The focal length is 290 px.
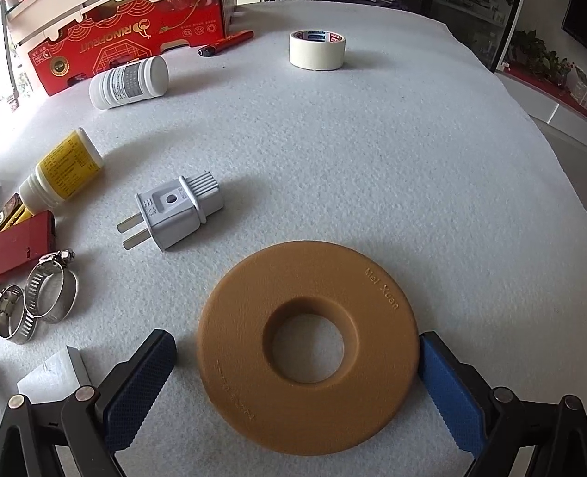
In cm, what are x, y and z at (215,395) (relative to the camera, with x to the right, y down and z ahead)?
(-2.7, 5.4, 8.5)

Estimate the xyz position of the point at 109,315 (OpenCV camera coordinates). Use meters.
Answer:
(-0.090, 0.036, 0.115)

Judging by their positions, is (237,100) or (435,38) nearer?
(237,100)

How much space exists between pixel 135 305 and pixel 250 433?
0.080 m

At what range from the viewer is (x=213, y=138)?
0.178 meters

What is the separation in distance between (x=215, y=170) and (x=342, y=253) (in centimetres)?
9.3

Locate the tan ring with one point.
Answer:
(307, 347)

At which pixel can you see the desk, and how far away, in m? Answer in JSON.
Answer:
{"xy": [384, 157], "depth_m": 0.168}

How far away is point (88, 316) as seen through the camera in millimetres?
114

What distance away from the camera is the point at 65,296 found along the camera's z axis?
4.41 inches

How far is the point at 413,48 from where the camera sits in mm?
289

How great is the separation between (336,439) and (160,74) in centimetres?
27.6

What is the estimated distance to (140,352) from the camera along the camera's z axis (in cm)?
8.6

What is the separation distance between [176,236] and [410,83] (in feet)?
0.805

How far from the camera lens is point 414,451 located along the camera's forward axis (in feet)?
0.278

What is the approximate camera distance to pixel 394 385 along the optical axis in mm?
87

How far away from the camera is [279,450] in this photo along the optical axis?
3.03 inches

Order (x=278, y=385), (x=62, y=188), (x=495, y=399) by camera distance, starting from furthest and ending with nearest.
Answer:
(x=62, y=188), (x=278, y=385), (x=495, y=399)

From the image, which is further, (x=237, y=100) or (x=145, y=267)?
(x=237, y=100)
